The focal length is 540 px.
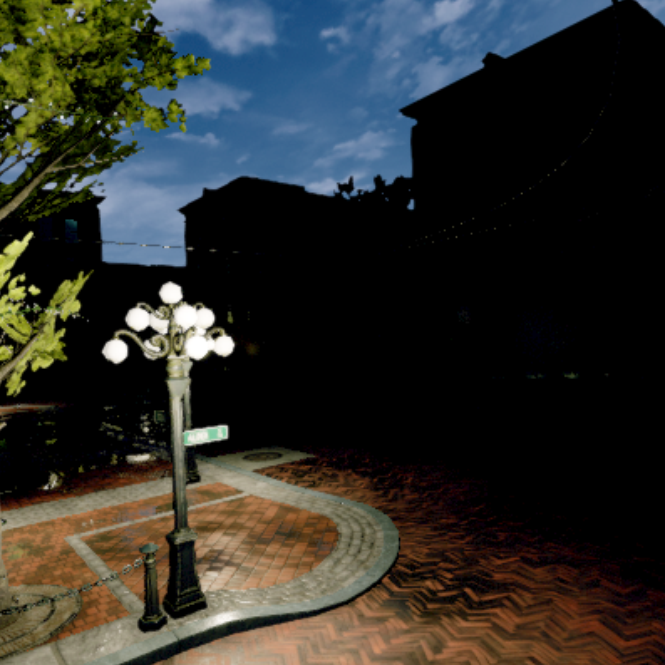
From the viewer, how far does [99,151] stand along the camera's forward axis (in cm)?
633

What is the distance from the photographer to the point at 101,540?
8.51 metres

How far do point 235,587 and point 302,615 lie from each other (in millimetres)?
1130

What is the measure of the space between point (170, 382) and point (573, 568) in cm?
566

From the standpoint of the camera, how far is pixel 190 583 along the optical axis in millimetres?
6039

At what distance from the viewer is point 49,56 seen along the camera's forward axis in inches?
211

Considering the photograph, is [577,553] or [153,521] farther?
[153,521]

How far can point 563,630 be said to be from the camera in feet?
18.1

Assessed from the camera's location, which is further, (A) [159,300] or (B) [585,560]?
(A) [159,300]

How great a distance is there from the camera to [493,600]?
623 centimetres

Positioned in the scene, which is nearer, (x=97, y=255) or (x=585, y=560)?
(x=585, y=560)

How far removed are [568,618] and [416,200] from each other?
82.0 feet

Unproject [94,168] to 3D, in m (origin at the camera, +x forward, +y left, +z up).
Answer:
(6.76, 2.96, 2.04)

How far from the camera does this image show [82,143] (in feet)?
20.7

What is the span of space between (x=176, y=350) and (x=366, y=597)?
12.2ft

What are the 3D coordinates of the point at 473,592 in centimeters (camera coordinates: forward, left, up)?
(646, -171, -316)

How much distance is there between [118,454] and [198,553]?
28.0 ft

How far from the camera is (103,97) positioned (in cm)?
615

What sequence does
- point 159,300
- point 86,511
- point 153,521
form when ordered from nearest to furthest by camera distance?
point 153,521 < point 86,511 < point 159,300

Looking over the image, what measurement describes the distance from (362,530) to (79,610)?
13.5 ft

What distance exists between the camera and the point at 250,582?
6889mm

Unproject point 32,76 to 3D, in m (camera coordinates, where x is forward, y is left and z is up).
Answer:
(5.39, 2.97, 2.54)

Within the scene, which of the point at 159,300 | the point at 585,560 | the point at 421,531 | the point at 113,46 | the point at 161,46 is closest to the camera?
the point at 113,46
